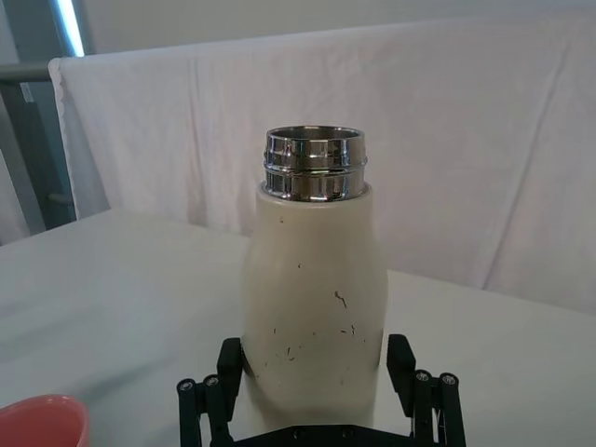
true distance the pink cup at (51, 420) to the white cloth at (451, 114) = 477 millimeters
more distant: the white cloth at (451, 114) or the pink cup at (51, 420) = The white cloth
